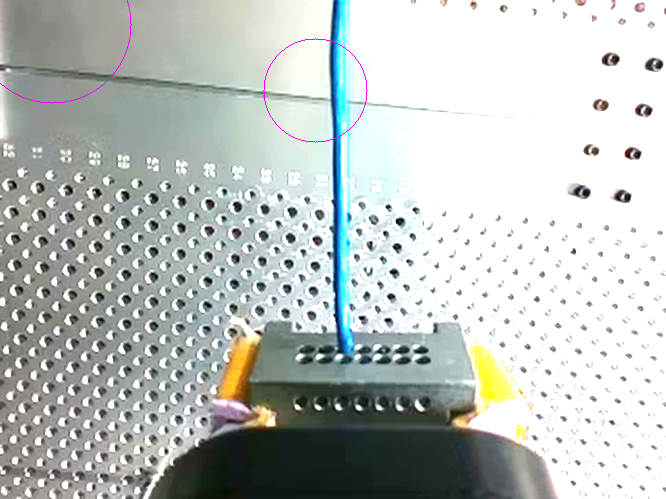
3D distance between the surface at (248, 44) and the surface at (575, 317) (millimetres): 312
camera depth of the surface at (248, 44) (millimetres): 426
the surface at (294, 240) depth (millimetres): 467
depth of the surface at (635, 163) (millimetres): 440
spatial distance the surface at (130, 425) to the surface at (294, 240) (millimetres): 205
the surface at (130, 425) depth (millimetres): 510
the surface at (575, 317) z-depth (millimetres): 476
